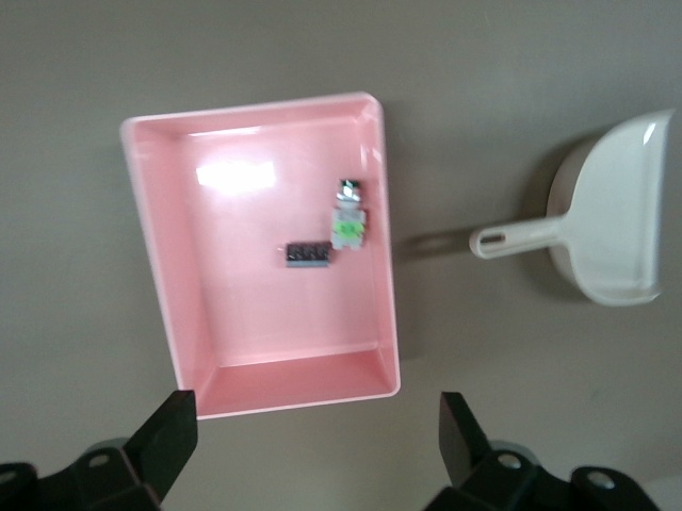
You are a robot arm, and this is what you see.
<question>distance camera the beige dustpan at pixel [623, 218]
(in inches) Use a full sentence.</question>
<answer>The beige dustpan at pixel [623, 218] sits 20.8 in from the camera.</answer>
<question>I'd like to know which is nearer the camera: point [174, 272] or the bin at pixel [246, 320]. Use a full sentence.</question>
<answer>In the depth comparison of point [174, 272] and the bin at pixel [246, 320], the closer one is point [174, 272].</answer>
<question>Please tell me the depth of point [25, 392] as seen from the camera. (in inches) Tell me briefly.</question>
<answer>The distance between the lens and point [25, 392] is 21.2 in.</answer>
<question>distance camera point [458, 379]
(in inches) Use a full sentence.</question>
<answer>Relative to the camera, point [458, 379] sits at a depth of 22.6 in.</answer>
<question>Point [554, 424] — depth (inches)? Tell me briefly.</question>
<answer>In camera coordinates, point [554, 424] has a depth of 23.6 in.</answer>
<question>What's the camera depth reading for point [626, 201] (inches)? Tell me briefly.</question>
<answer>Point [626, 201] appears at a camera distance of 20.6 in.</answer>
